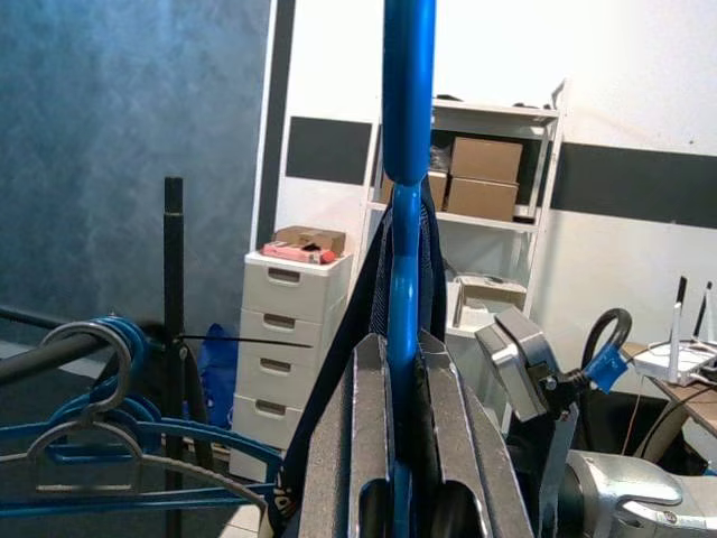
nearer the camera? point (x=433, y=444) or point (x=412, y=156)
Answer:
Of point (x=433, y=444) and point (x=412, y=156), the shallower in depth is point (x=433, y=444).
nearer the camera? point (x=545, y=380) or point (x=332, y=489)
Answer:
Of point (x=545, y=380) and point (x=332, y=489), the shallower in depth is point (x=332, y=489).
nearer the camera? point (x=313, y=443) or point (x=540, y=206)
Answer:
Of point (x=313, y=443) and point (x=540, y=206), the shallower in depth is point (x=313, y=443).
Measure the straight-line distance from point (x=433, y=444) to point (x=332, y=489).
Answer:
Between point (x=433, y=444) and point (x=332, y=489), the distance is 1.7 centimetres.
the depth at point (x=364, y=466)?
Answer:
In this image, the depth of point (x=364, y=466) is roughly 6.5 centimetres.
